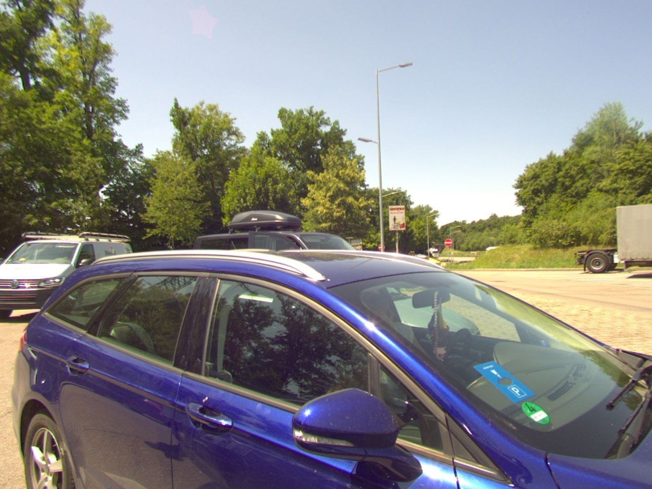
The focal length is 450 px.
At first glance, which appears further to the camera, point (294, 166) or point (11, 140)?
point (294, 166)

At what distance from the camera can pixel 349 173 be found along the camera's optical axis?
80.3 ft

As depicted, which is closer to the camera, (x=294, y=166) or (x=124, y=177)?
(x=124, y=177)

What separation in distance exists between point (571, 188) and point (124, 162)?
4217 cm

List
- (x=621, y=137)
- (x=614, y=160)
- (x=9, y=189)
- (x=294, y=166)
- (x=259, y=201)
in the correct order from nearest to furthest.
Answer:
(x=9, y=189) < (x=259, y=201) < (x=621, y=137) < (x=614, y=160) < (x=294, y=166)

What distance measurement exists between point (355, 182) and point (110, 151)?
22784mm

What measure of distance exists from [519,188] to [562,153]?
5611mm

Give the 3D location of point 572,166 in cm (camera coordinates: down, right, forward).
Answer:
(-779, 2517, 4744)

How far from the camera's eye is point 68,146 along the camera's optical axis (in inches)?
1160

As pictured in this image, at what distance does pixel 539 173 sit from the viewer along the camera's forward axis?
1872 inches

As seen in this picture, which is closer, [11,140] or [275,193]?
[11,140]

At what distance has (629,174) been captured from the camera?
38.2 m

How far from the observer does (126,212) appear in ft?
122

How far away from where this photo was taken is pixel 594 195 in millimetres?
44665

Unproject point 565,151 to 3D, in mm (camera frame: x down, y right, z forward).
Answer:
(-9721, 25849, 50180)

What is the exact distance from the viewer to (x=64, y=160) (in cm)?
2738

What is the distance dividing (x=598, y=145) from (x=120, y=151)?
149ft

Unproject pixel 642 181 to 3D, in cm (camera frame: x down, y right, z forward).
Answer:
(-469, 2434, 3590)

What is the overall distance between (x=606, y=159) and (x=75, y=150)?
47236 millimetres

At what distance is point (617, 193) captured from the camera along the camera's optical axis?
3843 cm

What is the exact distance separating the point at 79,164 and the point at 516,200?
147 ft

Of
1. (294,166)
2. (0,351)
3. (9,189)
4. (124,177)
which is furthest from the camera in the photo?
(294,166)

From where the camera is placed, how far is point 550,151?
48.8m
